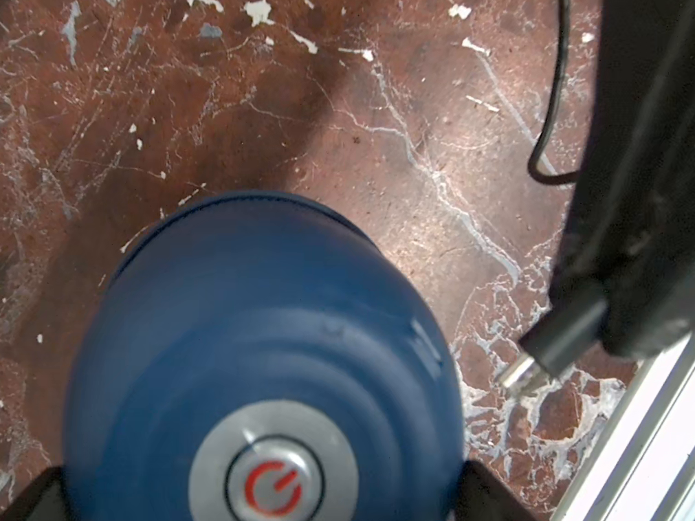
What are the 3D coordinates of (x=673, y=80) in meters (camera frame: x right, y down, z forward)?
(0.043, -0.023, 0.071)

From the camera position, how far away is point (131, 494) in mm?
79

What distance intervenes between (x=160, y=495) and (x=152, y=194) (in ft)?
0.399

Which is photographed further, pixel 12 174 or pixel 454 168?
pixel 454 168

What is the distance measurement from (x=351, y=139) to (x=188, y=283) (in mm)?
123

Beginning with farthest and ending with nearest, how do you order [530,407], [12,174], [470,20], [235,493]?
[530,407] > [470,20] > [12,174] > [235,493]

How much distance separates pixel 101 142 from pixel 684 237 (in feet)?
0.565

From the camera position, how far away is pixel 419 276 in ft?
0.684

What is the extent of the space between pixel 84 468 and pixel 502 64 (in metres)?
0.199

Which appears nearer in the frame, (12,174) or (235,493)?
(235,493)

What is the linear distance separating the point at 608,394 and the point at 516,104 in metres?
0.130

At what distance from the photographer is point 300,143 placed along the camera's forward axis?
18.5 cm

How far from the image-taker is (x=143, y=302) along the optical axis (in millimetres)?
83

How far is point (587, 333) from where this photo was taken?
8.7cm

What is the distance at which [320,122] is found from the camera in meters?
0.186

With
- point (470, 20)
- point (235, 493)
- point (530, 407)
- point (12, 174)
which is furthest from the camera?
point (530, 407)

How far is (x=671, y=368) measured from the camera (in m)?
0.247

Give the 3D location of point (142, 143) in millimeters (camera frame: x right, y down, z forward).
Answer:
(-81, -43, 169)

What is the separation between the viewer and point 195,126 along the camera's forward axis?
6.81 inches

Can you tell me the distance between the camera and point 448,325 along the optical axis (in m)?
0.216

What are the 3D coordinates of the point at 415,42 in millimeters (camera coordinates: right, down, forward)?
(26, -83, 191)

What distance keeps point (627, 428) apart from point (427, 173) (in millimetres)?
147

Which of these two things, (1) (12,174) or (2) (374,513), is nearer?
(2) (374,513)
